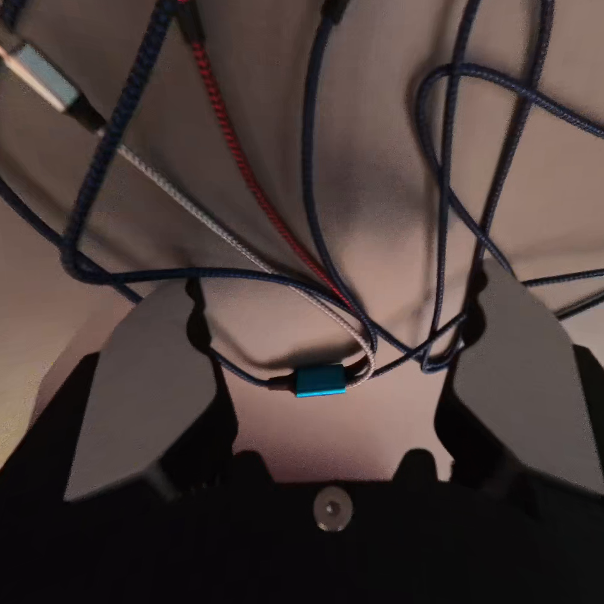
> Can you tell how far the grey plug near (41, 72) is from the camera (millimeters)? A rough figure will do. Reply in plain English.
The camera is separated from the grey plug near (41, 72) by 89 millimetres.
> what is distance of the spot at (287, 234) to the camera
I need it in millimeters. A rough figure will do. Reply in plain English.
Measured from the camera, the spot at (287, 234) is 134 millimetres away.
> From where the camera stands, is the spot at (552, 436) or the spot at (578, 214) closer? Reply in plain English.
Between the spot at (552, 436) and the spot at (578, 214), the lens is nearest to the spot at (552, 436).
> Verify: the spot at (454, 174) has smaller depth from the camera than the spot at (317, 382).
yes
